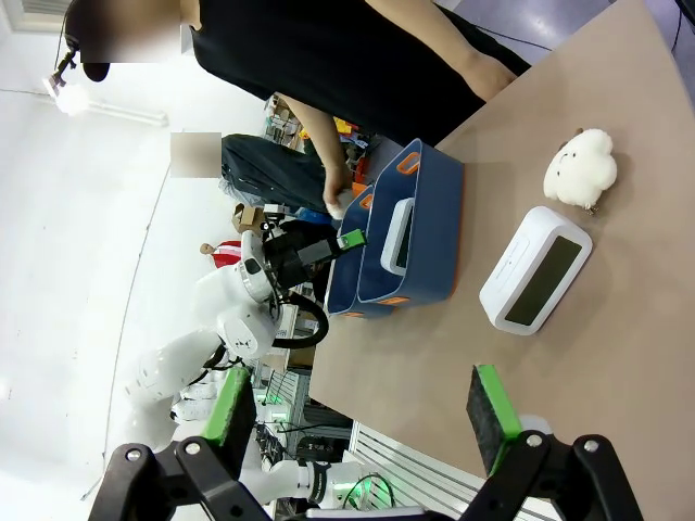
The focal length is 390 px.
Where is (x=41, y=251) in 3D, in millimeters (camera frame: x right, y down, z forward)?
(-3842, -204, 3859)

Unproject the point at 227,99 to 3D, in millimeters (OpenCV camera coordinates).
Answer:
(-1469, -2039, 4315)

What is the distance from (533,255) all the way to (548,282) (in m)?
0.043

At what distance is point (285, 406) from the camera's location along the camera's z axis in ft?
6.899

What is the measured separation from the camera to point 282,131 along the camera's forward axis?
4209 millimetres

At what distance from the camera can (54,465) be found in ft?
11.268

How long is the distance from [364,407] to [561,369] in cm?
52.4

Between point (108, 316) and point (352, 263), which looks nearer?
point (352, 263)

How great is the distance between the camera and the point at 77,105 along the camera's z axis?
2669mm

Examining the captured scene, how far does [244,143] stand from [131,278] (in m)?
3.259

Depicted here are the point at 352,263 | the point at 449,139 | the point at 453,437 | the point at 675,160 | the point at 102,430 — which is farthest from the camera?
the point at 102,430

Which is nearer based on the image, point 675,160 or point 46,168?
point 675,160

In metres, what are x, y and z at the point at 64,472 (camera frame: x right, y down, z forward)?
(-3.522, 2.544, 3.468)

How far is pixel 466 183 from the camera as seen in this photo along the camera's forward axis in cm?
64.0

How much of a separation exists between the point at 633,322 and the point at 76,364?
516.3 centimetres

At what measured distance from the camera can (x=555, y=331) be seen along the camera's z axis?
38.8 centimetres

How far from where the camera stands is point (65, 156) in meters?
4.100

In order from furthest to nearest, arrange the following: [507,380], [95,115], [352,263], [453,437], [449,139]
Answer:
[95,115]
[352,263]
[449,139]
[453,437]
[507,380]

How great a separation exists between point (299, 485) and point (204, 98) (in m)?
4.539

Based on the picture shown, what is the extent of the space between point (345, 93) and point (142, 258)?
14.728ft

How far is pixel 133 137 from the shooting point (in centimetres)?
453.7

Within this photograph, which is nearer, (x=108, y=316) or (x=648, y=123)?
(x=648, y=123)

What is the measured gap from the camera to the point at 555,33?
57.71 inches
